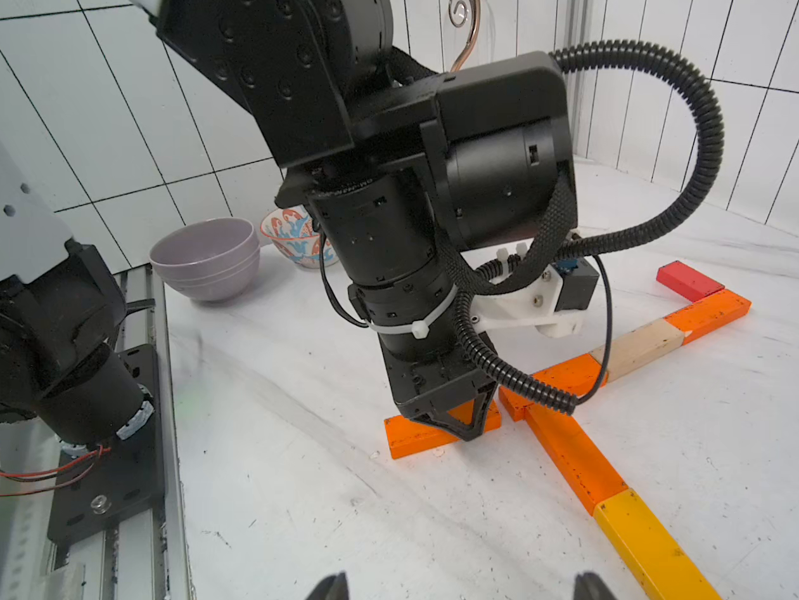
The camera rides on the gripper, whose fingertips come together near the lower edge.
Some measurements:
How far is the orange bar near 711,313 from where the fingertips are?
40.5 cm
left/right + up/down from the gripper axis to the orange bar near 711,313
right 23.9 cm, down 6.2 cm
